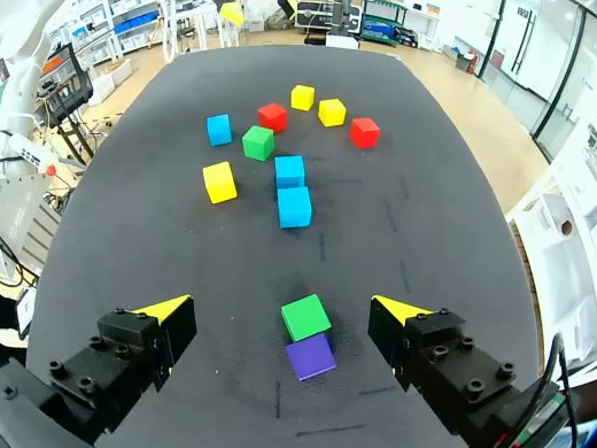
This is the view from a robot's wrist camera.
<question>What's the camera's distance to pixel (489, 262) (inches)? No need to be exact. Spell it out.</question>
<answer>nine inches</answer>
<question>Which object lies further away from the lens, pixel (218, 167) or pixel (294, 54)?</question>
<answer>pixel (294, 54)</answer>
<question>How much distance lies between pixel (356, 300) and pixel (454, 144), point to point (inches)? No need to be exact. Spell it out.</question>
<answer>thirteen inches</answer>
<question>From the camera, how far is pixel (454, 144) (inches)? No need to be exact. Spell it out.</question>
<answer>fourteen inches</answer>
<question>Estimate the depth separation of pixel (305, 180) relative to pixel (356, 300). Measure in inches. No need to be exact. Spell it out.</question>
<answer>three inches</answer>
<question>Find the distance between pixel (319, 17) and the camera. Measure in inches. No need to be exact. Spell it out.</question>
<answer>one hundred inches</answer>
